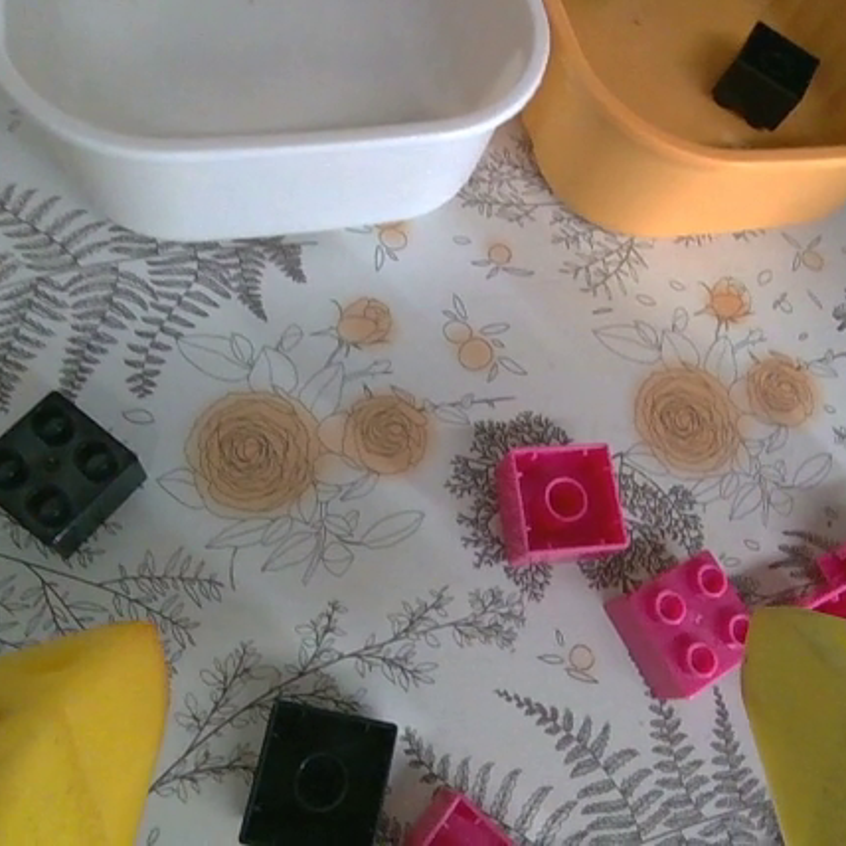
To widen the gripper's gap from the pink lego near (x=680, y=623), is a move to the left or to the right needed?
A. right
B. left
B. left
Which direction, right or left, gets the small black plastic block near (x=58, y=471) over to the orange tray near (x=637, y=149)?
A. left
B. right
B. right
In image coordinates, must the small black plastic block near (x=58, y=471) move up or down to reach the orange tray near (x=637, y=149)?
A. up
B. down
A. up
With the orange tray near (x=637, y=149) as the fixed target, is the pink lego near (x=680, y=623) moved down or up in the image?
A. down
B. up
B. up
